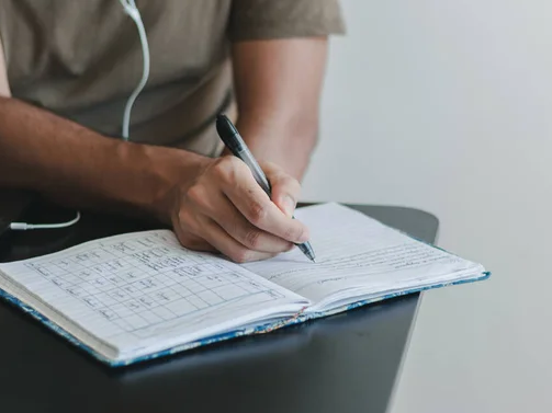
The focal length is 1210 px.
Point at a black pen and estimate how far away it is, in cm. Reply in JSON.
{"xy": [251, 163], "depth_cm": 91.4}
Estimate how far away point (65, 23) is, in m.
1.179
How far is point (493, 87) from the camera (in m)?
1.360
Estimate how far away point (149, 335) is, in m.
0.750
